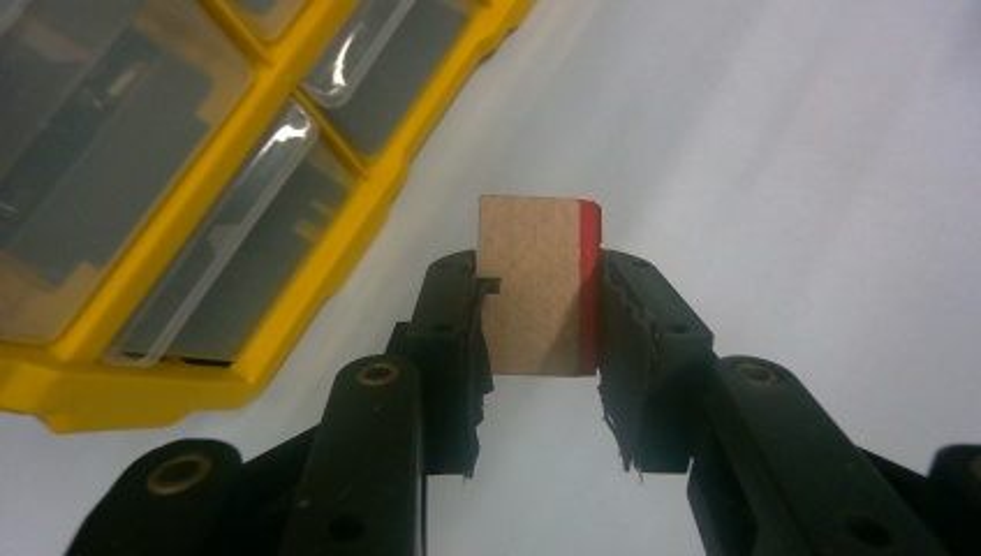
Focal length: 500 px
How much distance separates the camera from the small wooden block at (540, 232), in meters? around 0.089 m
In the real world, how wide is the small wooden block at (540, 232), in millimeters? around 17 mm
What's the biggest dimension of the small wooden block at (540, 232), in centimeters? around 3.1 cm
